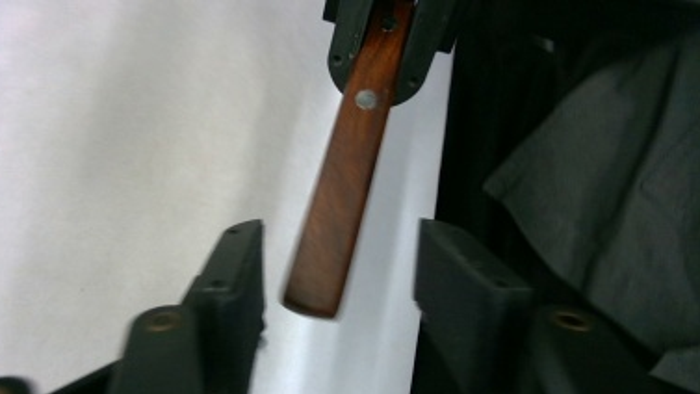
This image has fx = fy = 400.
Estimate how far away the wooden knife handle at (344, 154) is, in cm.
11.2
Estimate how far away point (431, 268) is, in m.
0.094
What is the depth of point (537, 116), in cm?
24.0
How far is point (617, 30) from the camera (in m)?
0.250
